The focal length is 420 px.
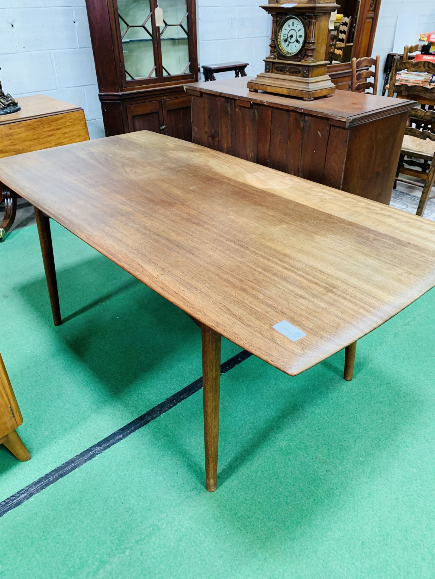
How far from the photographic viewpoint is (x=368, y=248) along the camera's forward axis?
1100 mm

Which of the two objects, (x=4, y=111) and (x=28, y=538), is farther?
(x=4, y=111)

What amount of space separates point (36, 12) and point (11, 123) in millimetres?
908

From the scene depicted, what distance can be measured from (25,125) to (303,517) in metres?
2.54

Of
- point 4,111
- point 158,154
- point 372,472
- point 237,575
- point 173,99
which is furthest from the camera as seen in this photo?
point 173,99

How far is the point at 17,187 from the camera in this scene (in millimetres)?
1461

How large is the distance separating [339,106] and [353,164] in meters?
0.25

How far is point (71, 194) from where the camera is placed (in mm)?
1434

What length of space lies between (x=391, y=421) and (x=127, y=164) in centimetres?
141

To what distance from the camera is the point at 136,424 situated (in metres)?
1.52

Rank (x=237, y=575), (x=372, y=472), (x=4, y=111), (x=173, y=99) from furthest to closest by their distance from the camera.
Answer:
(x=173, y=99) > (x=4, y=111) > (x=372, y=472) > (x=237, y=575)

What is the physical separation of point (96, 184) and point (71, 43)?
83.3 inches

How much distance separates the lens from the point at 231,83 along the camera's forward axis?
2.31 meters

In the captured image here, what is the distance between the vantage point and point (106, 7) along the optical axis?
264 cm

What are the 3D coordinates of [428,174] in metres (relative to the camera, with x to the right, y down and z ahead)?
(1.43, -0.78, 2.84)

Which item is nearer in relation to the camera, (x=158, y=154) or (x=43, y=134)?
(x=158, y=154)

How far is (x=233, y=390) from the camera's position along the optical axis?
1.67 m

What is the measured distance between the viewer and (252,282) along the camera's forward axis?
0.98 meters

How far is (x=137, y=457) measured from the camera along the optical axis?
1409 mm

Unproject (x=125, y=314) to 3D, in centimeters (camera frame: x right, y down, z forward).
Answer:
(-46, 13, 208)

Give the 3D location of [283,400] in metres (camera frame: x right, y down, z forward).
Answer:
(0.26, 0.43, 1.62)

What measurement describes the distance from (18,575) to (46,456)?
1.20ft

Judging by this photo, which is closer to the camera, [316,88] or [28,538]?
[28,538]
